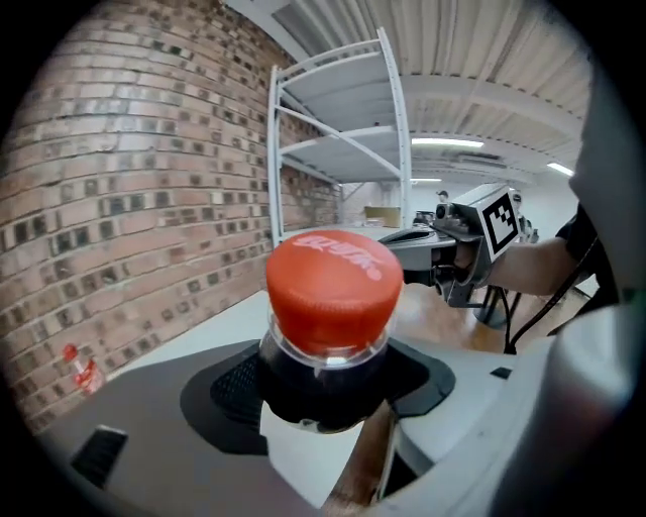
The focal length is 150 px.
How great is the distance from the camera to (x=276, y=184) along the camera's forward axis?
2.224 feet

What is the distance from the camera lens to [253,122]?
0.555 metres

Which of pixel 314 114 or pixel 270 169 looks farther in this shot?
pixel 314 114

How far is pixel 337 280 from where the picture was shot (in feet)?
0.195

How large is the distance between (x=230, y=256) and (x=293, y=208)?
48.9 cm

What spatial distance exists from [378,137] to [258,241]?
0.695m

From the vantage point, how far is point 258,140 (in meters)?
0.605

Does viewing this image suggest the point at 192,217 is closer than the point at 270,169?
Yes

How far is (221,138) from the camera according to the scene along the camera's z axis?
0.450 meters

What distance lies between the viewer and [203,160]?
0.413m

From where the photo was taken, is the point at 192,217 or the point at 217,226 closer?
the point at 192,217

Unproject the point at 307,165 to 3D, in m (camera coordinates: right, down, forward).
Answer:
(-0.101, -0.568, 0.872)

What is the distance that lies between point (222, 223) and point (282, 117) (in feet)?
2.377

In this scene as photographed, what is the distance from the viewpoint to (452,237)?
139 mm

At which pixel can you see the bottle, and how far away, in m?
(334, 293), 0.056 m

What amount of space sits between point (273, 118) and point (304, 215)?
0.607 m

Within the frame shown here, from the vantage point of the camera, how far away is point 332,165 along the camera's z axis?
87.2 centimetres

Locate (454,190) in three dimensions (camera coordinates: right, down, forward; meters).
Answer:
(4.359, -2.180, 3.932)
